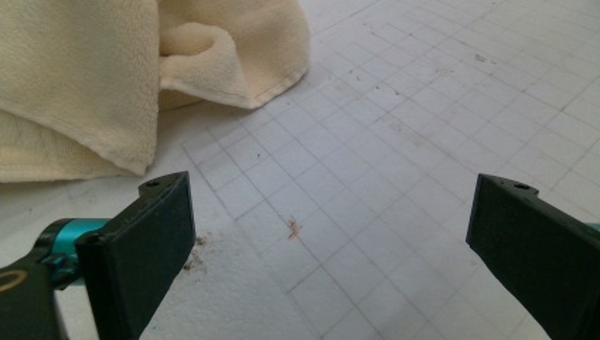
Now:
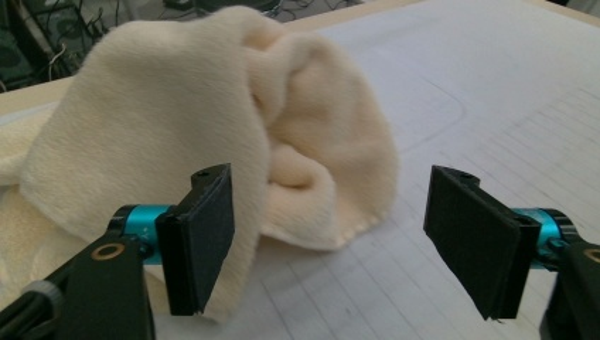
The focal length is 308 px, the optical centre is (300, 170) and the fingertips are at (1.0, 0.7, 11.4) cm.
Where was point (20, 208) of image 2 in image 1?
out of view
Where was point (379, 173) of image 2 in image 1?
[286, 35]
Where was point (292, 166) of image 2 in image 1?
[192, 33]
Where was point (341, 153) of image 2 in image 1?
[248, 22]
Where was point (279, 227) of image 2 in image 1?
[177, 79]
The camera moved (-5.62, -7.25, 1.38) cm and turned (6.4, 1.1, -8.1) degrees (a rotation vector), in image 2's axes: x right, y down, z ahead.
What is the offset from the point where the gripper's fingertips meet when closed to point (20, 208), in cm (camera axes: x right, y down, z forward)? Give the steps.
Same point in image 1: out of view, so can't triangulate
Depth ≈ 19.7 cm
Right of the camera ≈ -18.1 cm
Down from the camera ≈ 2.5 cm
From the fingertips = (right, down, depth) - fingertips = (-18.1, 2.5, 19.7) - (1.0, 0.7, 11.4) = (-19.1, 1.8, 8.3) cm
Would the fingertips close on that exact spot? no
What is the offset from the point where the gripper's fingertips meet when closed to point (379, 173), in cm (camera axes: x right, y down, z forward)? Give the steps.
Same point in image 1: (286, 35)
Lens distortion: small
Without the rotation = (286, 35) rotated by (-6.4, -1.1, 8.1) degrees = (297, 73)
Disparity in y = 73 - 173 = -100 px
Pixels from centre = 73 - 170 = -97 px
Depth = (focal length * move down - pixels from centre * move ahead) / disparity = (308 * (-7.25) - (-97) * 1.38) / (-100) = (-2233 - (-133.86)) / (-100) = -2099.14 / (-100) = 21.0 cm
Right of the camera = (x - centre x) * depth / focal length = (379 - 300) * 21.0 / 308 = 5.4 cm
Down from the camera = (y - centre y) * depth / focal length = (173 - 170) * 21.0 / 308 = 0.2 cm
From the fingertips = (right, down, depth) - fingertips = (5.4, 0.2, 21.0) - (1.0, 0.7, 11.4) = (4.4, -0.5, 9.6) cm
Would the fingertips close on that exact spot? no
